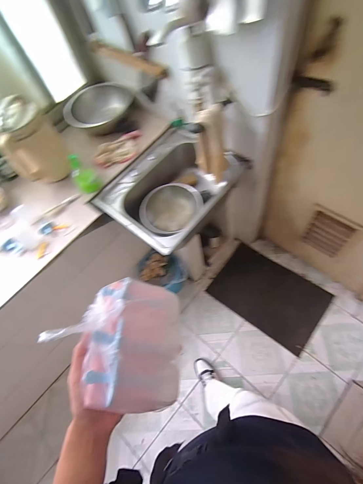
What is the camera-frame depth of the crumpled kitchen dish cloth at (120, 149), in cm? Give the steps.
Edge pixels: (95, 156), (140, 136)
True span parallel to the image plane ≈ 20.6 cm
Span in the image = sqrt((140 - 95)^2 + (156 - 136)^2) = 49 px
Focal length ≈ 260 px
Depth = focal length * true span / span in the image = 260 * 20.6 / 49 = 109.3 cm
